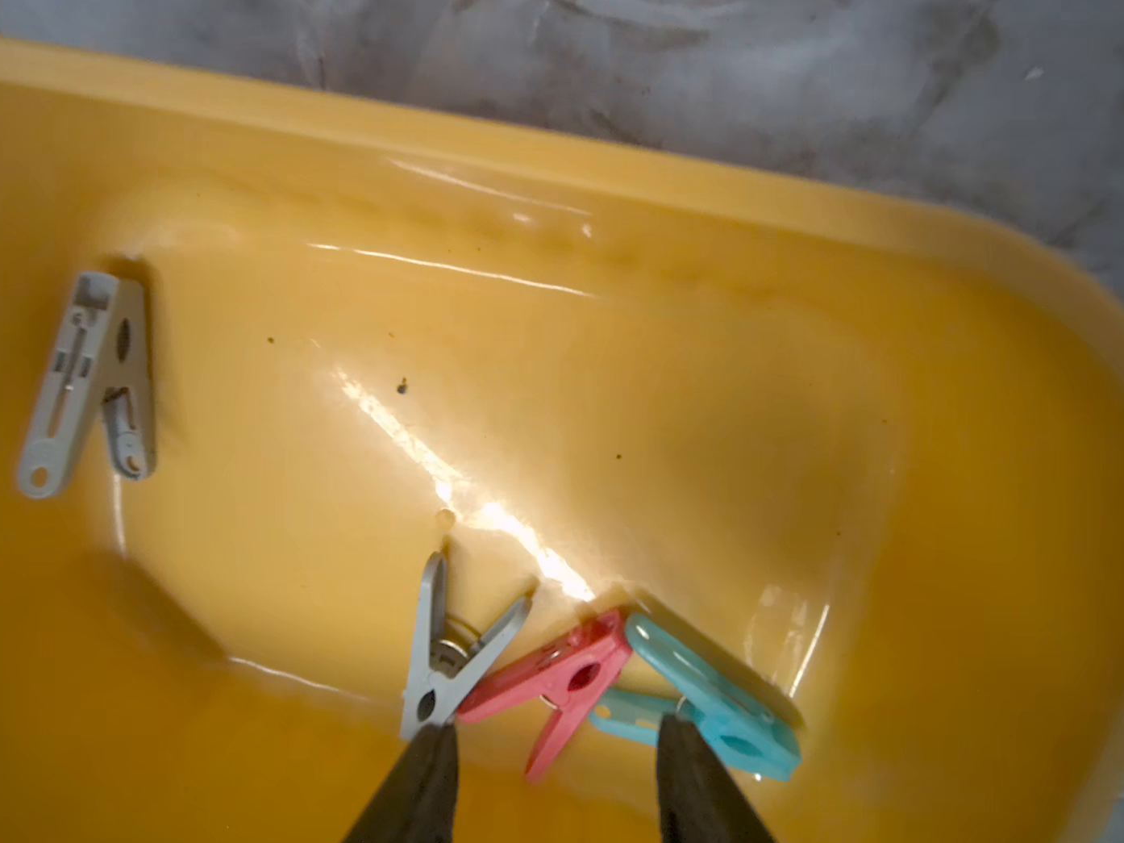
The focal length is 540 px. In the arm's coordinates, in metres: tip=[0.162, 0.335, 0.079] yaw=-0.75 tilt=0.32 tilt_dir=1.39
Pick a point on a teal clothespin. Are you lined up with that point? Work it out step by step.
Teal clothespin: at (718, 707)
Going straight down, the gripper lands at: (601, 591)
Error right in the picture: about 0.032 m
Error up in the picture: about -0.023 m
Picture right, in the arm's axes = (cos(yaw), sin(yaw)) = (cos(-0.75), sin(-0.75)) = (0.732, -0.682)
Picture up, in the arm's axes = (-sin(yaw), cos(yaw)) = (0.682, 0.732)
Move = error right * picture right + error up * picture up = 0.032 * (0.732, -0.682) + (-0.023) * (0.682, 0.732) = (0.008, -0.039) m
New position = tip + move = (0.162, 0.335) + (0.008, -0.039) = (0.170, 0.296) m
Length of the move = sqrt(0.008^2 + (-0.039)^2) = 0.040 m
Lined up (within 0.02 m)? 0.040 >= 0.02, so no
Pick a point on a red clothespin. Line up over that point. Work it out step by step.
Red clothespin: at (555, 673)
Going straight down, the gripper lands at: (601, 591)
Error right in the picture: about -0.011 m
Error up in the picture: about -0.018 m
Picture right, in the arm's axes = (cos(yaw), sin(yaw)) = (cos(-0.75), sin(-0.75)) = (0.732, -0.682)
Picture up, in the arm's axes = (-sin(yaw), cos(yaw)) = (0.682, 0.732)
Move = error right * picture right + error up * picture up = -0.011 * (0.732, -0.682) + (-0.018) * (0.682, 0.732) = (-0.020, -0.006) m
New position = tip + move = (0.162, 0.335) + (-0.020, -0.006) = (0.142, 0.329) m
Length of the move = sqrt((-0.020)^2 + (-0.006)^2) = 0.021 m
Lined up before the move (within 0.02 m)? 0.021 >= 0.02, so no
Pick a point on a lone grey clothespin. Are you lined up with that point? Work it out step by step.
Lone grey clothespin: at (85, 385)
Going straight down, the gripper lands at: (601, 591)
Error right in the picture: about -0.130 m
Error up in the picture: about 0.053 m
Picture right, in the arm's axes = (cos(yaw), sin(yaw)) = (cos(-0.75), sin(-0.75)) = (0.732, -0.682)
Picture up, in the arm's axes = (-sin(yaw), cos(yaw)) = (0.682, 0.732)
Move = error right * picture right + error up * picture up = -0.130 * (0.732, -0.682) + 0.053 * (0.682, 0.732) = (-0.059, 0.127) m
New position = tip + move = (0.162, 0.335) + (-0.059, 0.127) = (0.103, 0.462) m
Length of the move = sqrt((-0.059)^2 + 0.127^2) = 0.140 m
Lined up (within 0.02 m)? 0.140 >= 0.02, so no
